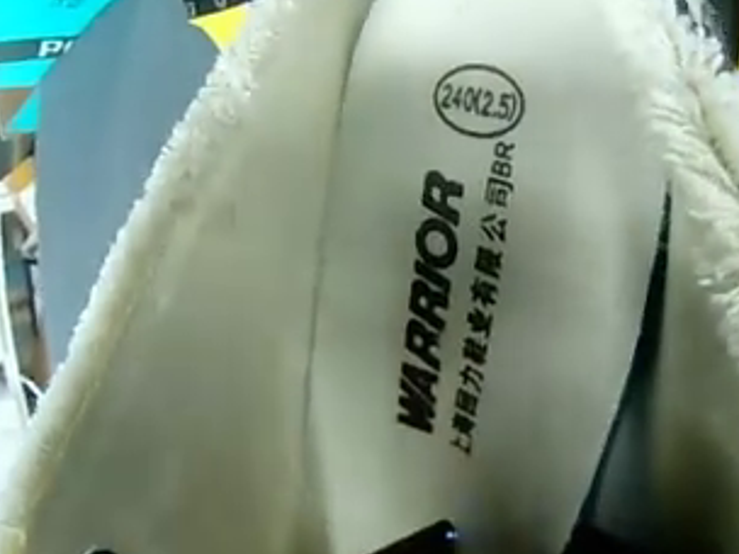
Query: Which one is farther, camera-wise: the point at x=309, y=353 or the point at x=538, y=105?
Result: point at x=309, y=353
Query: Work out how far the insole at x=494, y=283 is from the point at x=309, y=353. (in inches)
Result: 1.6
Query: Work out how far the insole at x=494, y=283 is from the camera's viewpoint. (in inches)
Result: 3.4
